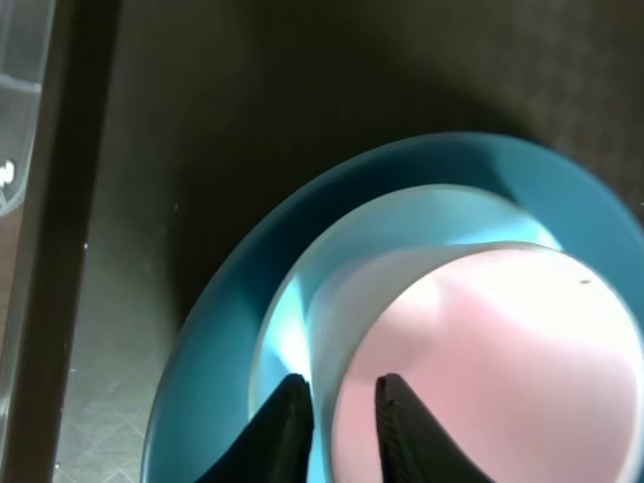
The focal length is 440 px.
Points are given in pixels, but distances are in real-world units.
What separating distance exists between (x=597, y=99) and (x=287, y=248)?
0.189 meters

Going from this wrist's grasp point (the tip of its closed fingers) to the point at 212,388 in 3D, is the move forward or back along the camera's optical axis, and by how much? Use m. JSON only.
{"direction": "forward", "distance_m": 0.030}

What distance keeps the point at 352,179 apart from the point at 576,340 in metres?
0.072

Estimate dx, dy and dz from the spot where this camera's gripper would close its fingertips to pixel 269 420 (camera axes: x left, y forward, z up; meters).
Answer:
(0.011, -0.024, 0.005)

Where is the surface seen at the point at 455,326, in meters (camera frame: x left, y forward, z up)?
(-0.042, 0.135, -0.027)

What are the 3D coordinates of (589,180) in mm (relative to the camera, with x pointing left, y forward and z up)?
(-95, 150, 22)

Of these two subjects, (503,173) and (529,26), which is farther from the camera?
(529,26)

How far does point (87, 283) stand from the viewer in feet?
0.490

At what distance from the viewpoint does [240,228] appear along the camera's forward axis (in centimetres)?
16.3

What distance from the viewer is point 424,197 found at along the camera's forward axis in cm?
13.7

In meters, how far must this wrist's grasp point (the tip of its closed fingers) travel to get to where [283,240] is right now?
0.045

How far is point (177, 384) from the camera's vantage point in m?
0.115

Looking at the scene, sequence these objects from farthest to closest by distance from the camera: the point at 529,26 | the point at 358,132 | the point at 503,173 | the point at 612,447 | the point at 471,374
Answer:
the point at 529,26 → the point at 358,132 → the point at 503,173 → the point at 471,374 → the point at 612,447

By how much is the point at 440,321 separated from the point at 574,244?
0.080m

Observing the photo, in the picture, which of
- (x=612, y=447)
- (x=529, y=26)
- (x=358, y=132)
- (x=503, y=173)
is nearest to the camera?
(x=612, y=447)

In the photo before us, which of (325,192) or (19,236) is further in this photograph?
(19,236)

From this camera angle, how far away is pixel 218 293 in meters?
0.115

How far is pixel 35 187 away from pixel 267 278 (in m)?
0.083

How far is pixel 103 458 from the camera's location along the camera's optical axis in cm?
15.3

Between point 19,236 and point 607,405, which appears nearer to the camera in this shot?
point 607,405

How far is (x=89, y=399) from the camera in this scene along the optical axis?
15.1 centimetres

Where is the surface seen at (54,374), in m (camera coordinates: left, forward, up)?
(0.089, 0.147, -0.045)

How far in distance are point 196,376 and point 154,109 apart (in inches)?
3.64

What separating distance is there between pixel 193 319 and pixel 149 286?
5.0 centimetres

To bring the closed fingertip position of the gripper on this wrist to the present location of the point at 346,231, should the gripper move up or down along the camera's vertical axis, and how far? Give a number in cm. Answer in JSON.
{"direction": "up", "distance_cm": 3.7}

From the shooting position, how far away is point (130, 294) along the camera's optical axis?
0.503 ft

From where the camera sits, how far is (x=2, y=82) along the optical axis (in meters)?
0.136
